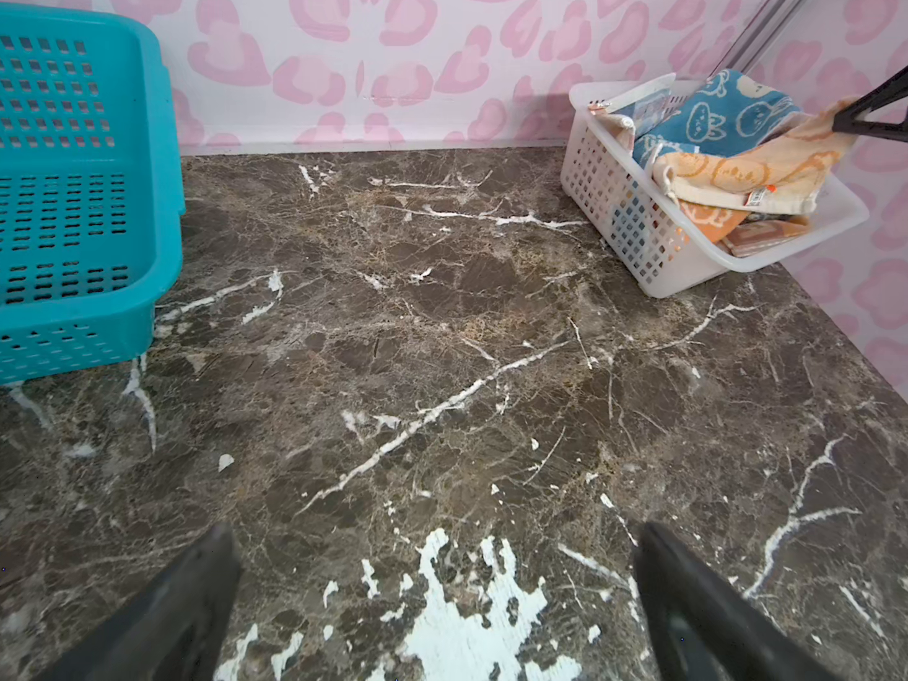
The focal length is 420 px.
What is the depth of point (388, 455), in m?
0.305
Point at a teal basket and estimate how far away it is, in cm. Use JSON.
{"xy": [21, 191], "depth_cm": 33.2}
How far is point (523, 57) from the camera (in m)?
0.513
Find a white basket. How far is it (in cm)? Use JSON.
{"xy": [656, 240], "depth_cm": 42.8}
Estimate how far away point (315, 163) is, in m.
0.447
